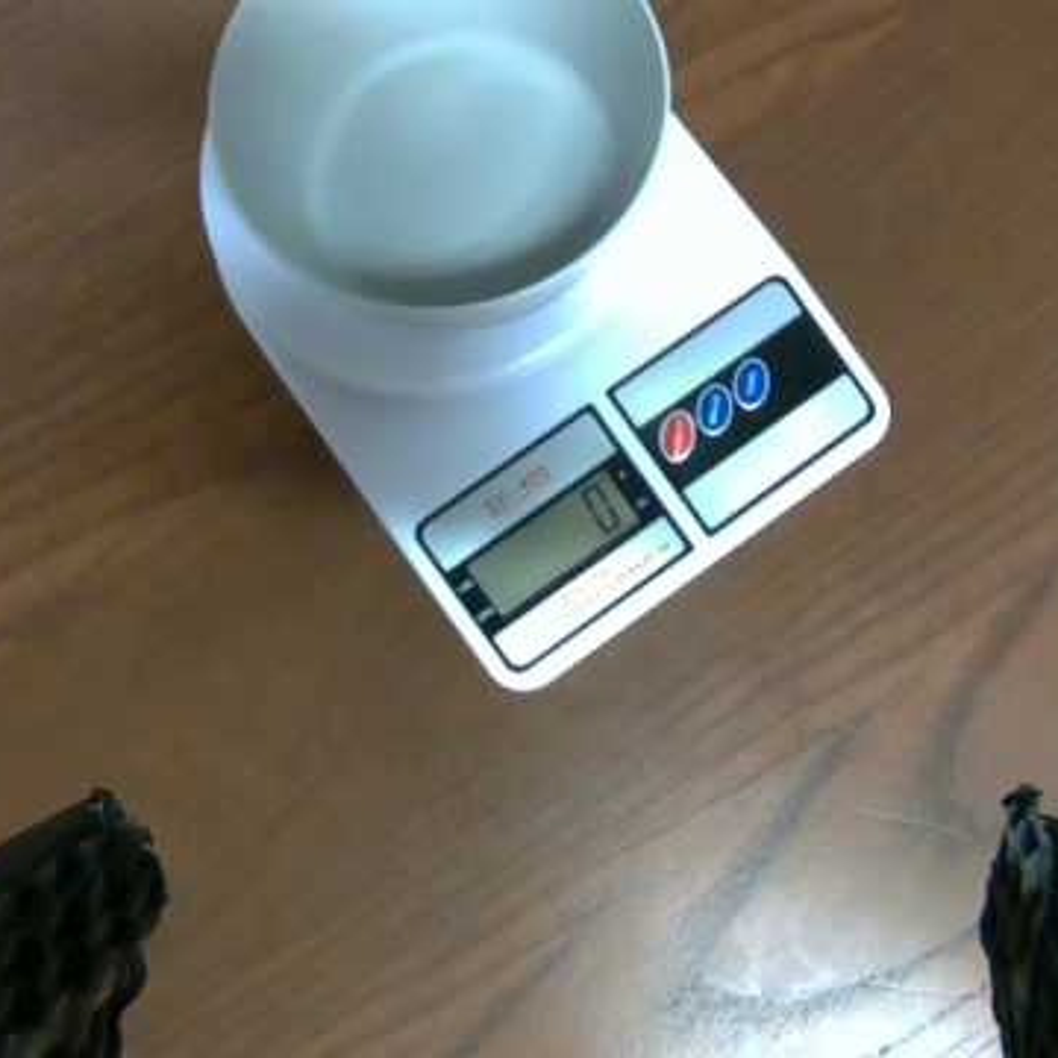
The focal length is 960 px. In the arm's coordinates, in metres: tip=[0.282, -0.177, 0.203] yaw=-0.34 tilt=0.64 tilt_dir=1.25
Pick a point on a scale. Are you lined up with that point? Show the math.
Scale: at (577, 442)
Spot straight below the gripper: (585, 755)
Error right in the image ≈ -0.003 m
Error up in the image ≈ 0.095 m
Image right, in the arm's axes = (cos(yaw), sin(yaw)) = (cos(-0.34), sin(-0.34)) = (0.943, -0.333)
Image up, in the arm's axes = (-sin(yaw), cos(yaw)) = (0.333, 0.943)
Move = error right × image right + error up × image up = -0.003 × (0.943, -0.333) + 0.095 × (0.333, 0.943) = (0.029, 0.091) m
New position = tip + move = (0.282, -0.177) + (0.029, 0.091) = (0.311, -0.086) m
Length of the move = √(0.029² + 0.091²) = 0.096 m
Lined up (within 0.02 m)? 0.096 ≥ 0.02, so no
